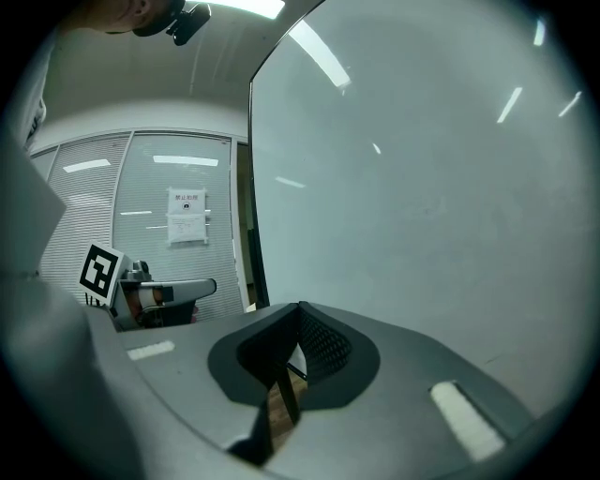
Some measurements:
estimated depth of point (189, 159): 1062 millimetres
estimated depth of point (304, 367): 217 millimetres
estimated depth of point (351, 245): 141 millimetres
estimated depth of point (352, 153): 129 millimetres
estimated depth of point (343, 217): 146 millimetres
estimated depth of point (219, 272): 1137 millimetres
